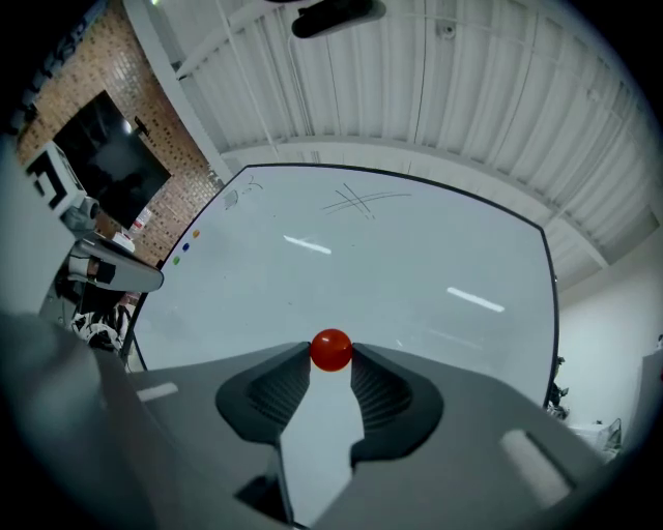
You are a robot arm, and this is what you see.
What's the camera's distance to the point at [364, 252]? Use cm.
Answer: 31.5 centimetres.
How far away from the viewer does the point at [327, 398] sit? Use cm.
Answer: 19.8 centimetres.
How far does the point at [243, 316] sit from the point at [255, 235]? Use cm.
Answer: 21.3 centimetres.
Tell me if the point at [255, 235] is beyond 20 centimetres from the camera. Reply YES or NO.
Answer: YES.
